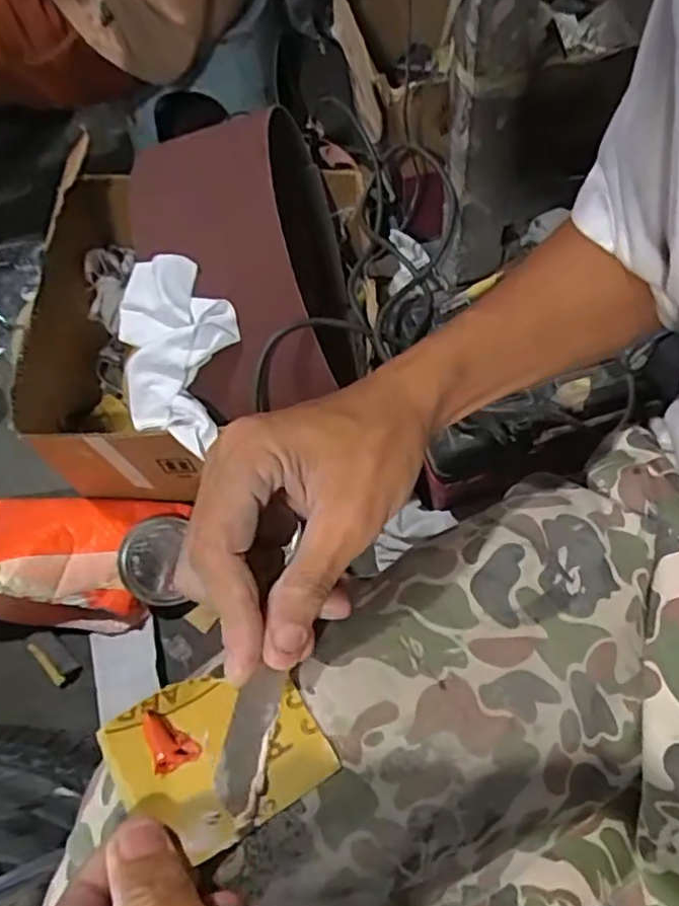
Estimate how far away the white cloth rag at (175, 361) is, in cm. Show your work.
Endpoints: (186, 257), (144, 432)
Real size: about 16.6 cm
Apparent size = sqrt((186 - 144)^2 + (432 - 257)^2) = 180 px
Focal length: about 640 px
Depth = focal length * real size / apparent size = 640 * 16.6 / 180 = 59.0 cm
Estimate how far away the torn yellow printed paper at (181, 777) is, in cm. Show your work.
Endpoints: (124, 812), (304, 701)
Real size: about 7.6 cm
Apparent size = sqrt((304 - 124)^2 + (812 - 701)^2) = 211 px
Depth = focal length * real size / apparent size = 640 * 7.6 / 211 = 23.1 cm
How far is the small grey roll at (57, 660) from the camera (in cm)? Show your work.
Endpoints: (36, 633), (74, 683)
Real size: about 6.5 cm
Apparent size = sqrt((74 - 36)^2 + (683 - 633)^2) = 63 px
Depth = focal length * real size / apparent size = 640 * 6.5 / 63 = 66.0 cm
